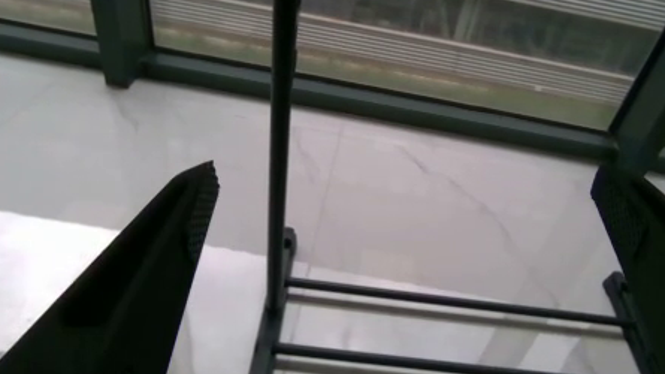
Prompt: I'd like to know how much farther the surface at (121,3) is than the surface at (396,280) from where the camera is.
Response: 0.27 m

Prompt: From the camera, how far is the surface at (278,319)?
Response: 0.83 m

Prompt: How far is the surface at (14,78) to the surface at (121,3)?
Response: 0.37 m

Prompt: Of the surface at (402,42) and the surface at (580,350), is the latter farther from the camera? Reply YES or NO.
Response: NO

Prompt: Estimate the distance between the camera and the surface at (372,130).
Response: 1.36 m

Prompt: Less than 0.8 m from the camera: is that where the surface at (14,78) is? Reply YES or NO.
Response: NO

Prompt: Estimate the true distance between the surface at (580,350) and the surface at (396,280).
Response: 0.37 m

